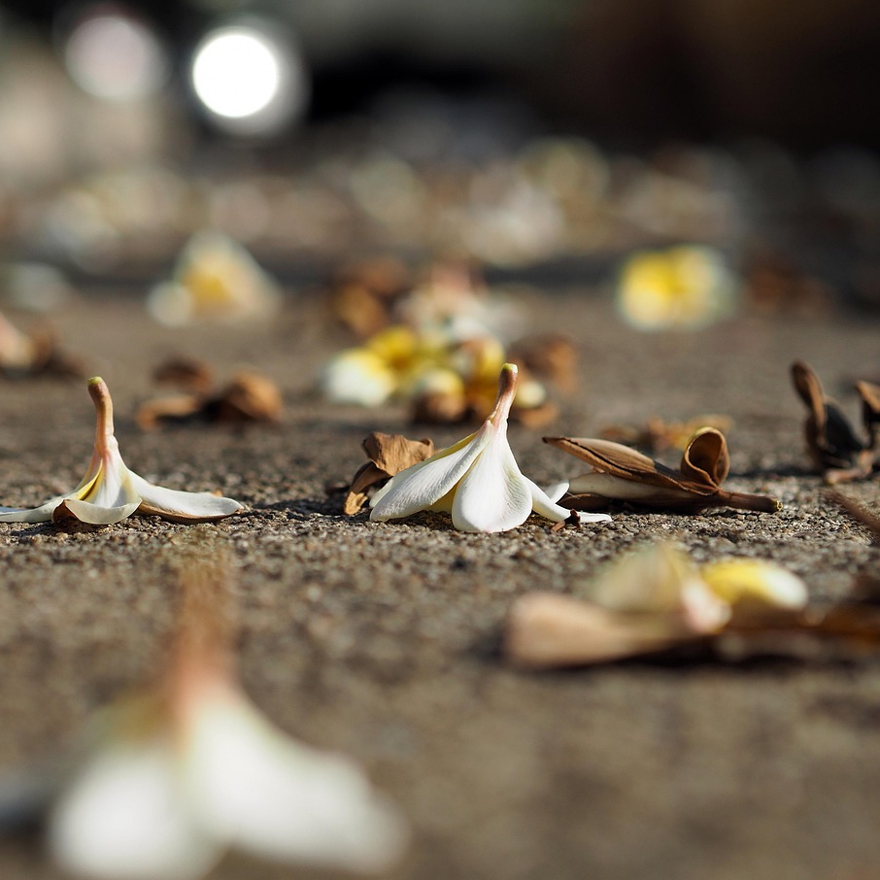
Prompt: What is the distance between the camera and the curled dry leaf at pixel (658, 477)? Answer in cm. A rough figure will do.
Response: 42 centimetres

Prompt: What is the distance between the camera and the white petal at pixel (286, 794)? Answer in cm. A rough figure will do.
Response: 29 centimetres

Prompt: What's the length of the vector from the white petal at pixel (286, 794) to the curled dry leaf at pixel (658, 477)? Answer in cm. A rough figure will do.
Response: 16 centimetres

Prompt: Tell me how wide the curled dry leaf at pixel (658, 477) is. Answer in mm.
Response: 18 millimetres

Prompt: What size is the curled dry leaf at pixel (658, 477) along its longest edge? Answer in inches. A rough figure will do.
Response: 2 inches

